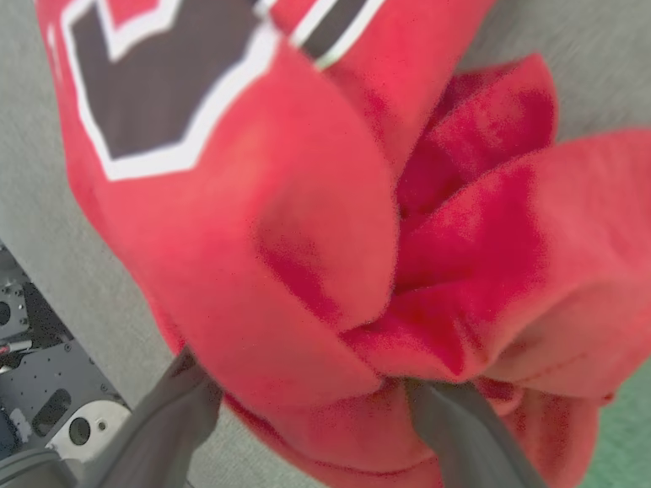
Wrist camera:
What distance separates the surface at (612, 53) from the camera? 9.6 centimeters.
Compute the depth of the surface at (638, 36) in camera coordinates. 9.5 centimeters, roughly.
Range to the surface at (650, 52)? 9.4 centimeters from the camera.
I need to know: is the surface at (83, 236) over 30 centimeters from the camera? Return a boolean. false
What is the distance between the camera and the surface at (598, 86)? Estimated at 9.7 centimeters.
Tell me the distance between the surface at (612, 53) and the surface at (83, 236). ~17.2 centimeters
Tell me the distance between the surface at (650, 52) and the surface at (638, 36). Approximately 0.5 centimeters.
